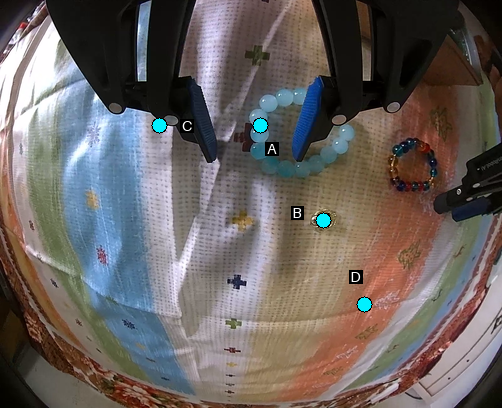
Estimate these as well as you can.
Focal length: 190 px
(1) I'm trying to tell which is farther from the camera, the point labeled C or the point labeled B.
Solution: point labeled B
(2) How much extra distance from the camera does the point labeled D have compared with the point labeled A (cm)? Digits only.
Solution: 5.7
